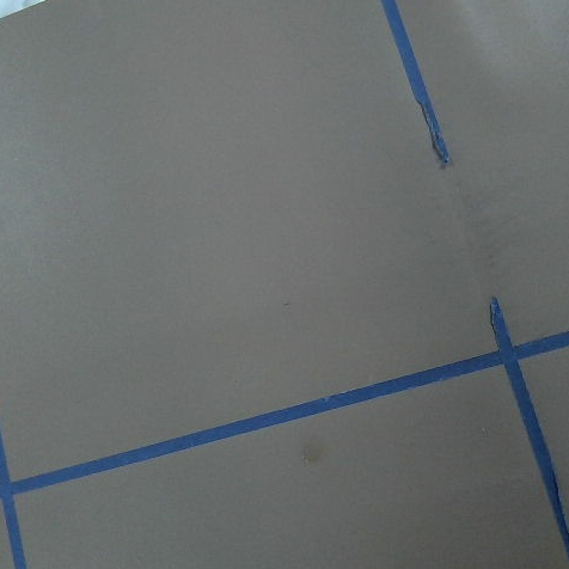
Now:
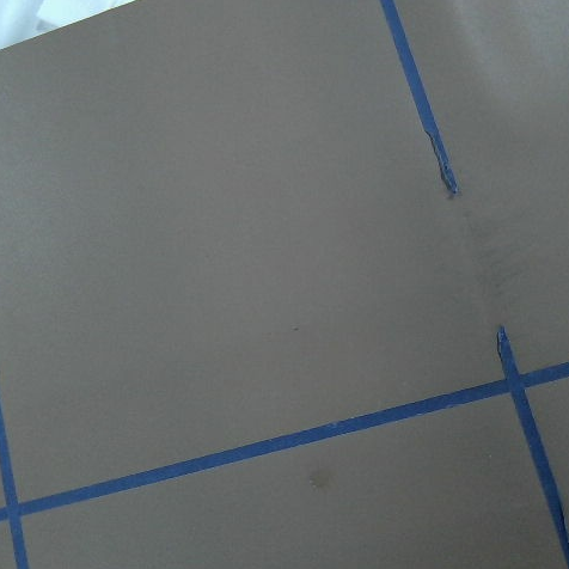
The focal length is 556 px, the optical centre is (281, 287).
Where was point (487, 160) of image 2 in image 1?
[479, 129]
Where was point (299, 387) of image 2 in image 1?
[290, 362]
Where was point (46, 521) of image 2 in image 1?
[38, 500]
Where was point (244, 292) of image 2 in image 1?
[234, 267]
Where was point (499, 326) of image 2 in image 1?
[492, 298]
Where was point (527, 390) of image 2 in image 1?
[521, 362]
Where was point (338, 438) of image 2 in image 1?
[330, 412]
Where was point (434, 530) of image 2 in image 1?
[427, 503]
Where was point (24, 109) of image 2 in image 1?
[9, 85]
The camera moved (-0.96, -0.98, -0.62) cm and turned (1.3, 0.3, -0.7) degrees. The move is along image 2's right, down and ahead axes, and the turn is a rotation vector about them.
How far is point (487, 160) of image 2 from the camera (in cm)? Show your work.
Match in image 1: (479, 129)
Lens distortion: small
Without the rotation = (479, 129) rotated by (-1.3, -0.3, 0.7) degrees = (476, 145)
Parallax in y = 145 - 160 = -15 px
Pixels from centre = 145 - 287 = -142 px
Depth = (focal length · move down - pixels from centre · move ahead) / parallax = (556 · (-0.98) - (-142) · (-0.62)) / (-15) = (-544.88 - 88.04) / (-15) = -632.92 / (-15) = 42.2 cm
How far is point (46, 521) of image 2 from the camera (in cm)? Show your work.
Match in image 1: (38, 500)
Lens distortion: small
Without the rotation = (38, 500) rotated by (-1.3, -0.3, 0.7) degrees = (30, 512)
Parallax in x = 30 - 46 = -16 px
Pixels from centre = 30 - 281 = -251 px
Depth = (focal length · move right - pixels from centre · move ahead) / parallax = (556 · (-0.96) - (-251) · (-0.62)) / (-16) = (-533.76 - 155.62) / (-16) = -689.38 / (-16) = 43.1 cm
